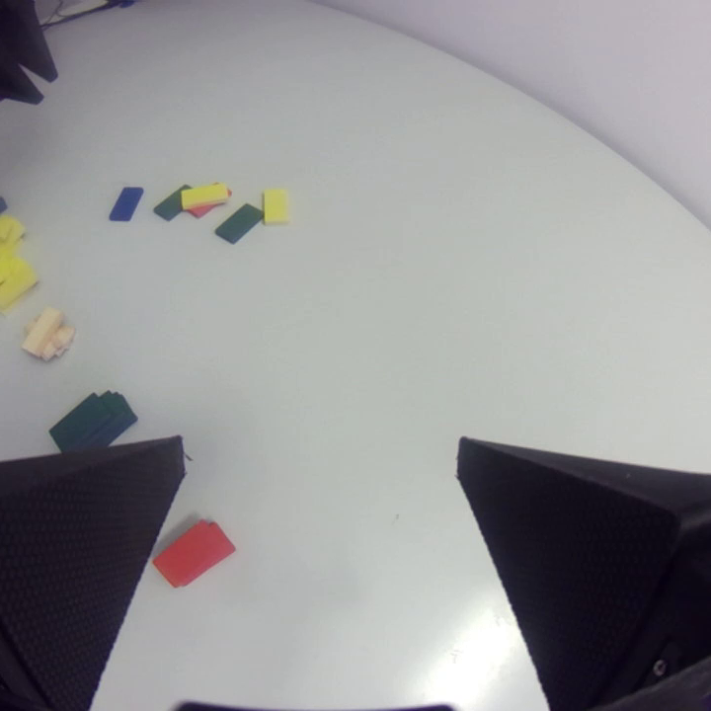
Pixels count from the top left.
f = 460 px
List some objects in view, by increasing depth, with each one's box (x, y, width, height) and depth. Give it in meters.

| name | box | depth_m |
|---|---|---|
| red block | [153, 520, 83, 68] | 0.230 |
| dark green block | [49, 394, 64, 58] | 0.245 |
| yellow block | [22, 307, 42, 50] | 0.291 |
| dark green block | [215, 203, 48, 41] | 0.370 |
| blue block | [109, 187, 34, 34] | 0.380 |
| yellow block | [182, 183, 47, 26] | 0.381 |
| yellow block | [263, 189, 26, 35] | 0.382 |

